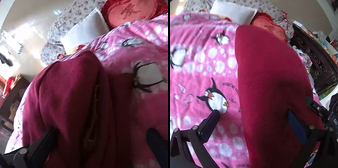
Q1. The white pillow at 85,29 — depth?
A1. The camera is 673 millimetres from the white pillow at 85,29.

Q2. How far does point 38,29 lie from the point of view of this shot?
A2. Looks like 1203 millimetres.

Q3. How far off is the red heart cushion at 132,9 from whoever took this picture?
A3. Roughly 486 millimetres.

Q4. Check whether the distance from the camera to point 150,79 exceeds 50 millimetres. (Y/N)
A4. Y

Q5. Between the red heart cushion at 132,9 and point 124,88, what's the distance?
A5. Straight line: 610 millimetres.

Q6. which one closer to camera, point 87,68 or point 31,152?
A6. Point 31,152, by the look of it.

Q7. What's the z-distance of point 70,150 from the camera?
A7. It's roughly 84 millimetres from the lens.

Q8. Between the white pillow at 85,29 and point 163,159, how far is it?
A8. That's roughly 757 millimetres.

